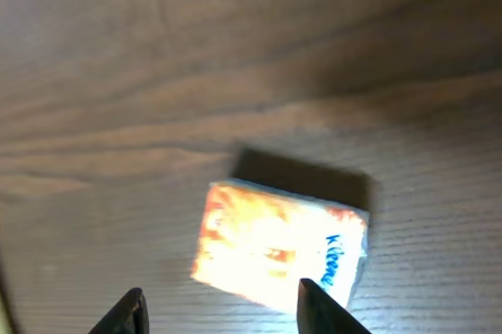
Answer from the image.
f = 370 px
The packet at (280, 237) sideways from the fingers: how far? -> Right 3.1cm
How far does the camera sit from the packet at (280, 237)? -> 16.4cm
